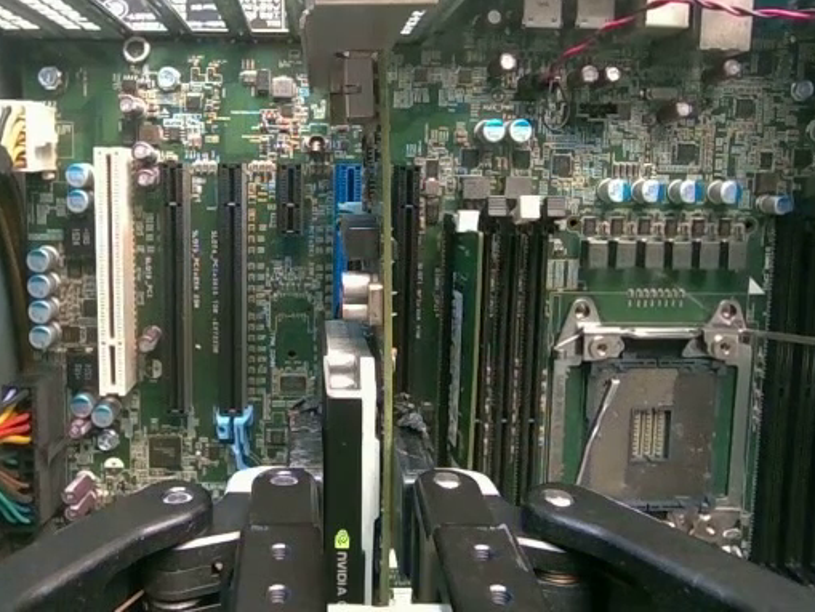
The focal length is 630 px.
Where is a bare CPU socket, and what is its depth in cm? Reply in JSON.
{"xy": [652, 412], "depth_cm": 23.6}
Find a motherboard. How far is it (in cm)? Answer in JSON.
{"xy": [244, 308], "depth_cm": 22.8}
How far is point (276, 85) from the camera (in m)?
0.221
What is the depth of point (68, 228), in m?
0.225
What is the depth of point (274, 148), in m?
0.226
